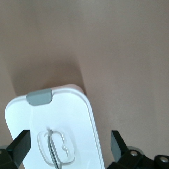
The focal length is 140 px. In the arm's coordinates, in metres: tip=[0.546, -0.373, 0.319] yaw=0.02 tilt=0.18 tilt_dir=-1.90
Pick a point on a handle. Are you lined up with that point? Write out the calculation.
Handle: pixel (51, 149)
Going straight down, the gripper lands at: (79, 93)
Error right in the image ≈ -0.079 m
Error up in the image ≈ -0.160 m
Image right, in the arm's axes = (cos(yaw), sin(yaw)) = (cos(0.02), sin(0.02)) = (1.000, 0.020)
Image up, in the arm's axes = (-sin(yaw), cos(yaw)) = (-0.020, 1.000)
Move = error right × image right + error up × image up = -0.079 × (1.000, 0.020) + (-0.160) × (-0.020, 1.000) = (-0.076, -0.162) m
Target = tip + move = (0.546, -0.373) + (-0.076, -0.162) = (0.470, -0.535) m
Length of the move = √((-0.076)² + (-0.162)²) = 0.179 m
Lined up (within 0.02 m)? 0.179 ≥ 0.02, so no
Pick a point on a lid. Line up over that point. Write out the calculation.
Lid: pixel (71, 116)
Going straight down, the gripper lands at: (79, 93)
Error right in the image ≈ -0.021 m
Error up in the image ≈ -0.062 m
Image right, in the arm's axes = (cos(yaw), sin(yaw)) = (cos(0.02), sin(0.02)) = (1.000, 0.020)
Image up, in the arm's axes = (-sin(yaw), cos(yaw)) = (-0.020, 1.000)
Move = error right × image right + error up × image up = -0.021 × (1.000, 0.020) + (-0.062) × (-0.020, 1.000) = (-0.020, -0.062) m
Target = tip + move = (0.546, -0.373) + (-0.020, -0.062) = (0.526, -0.435) m
Length of the move = √((-0.020)² + (-0.062)²) = 0.065 m
Lined up to begin with (within 0.02 m)? 0.065 ≥ 0.02, so no
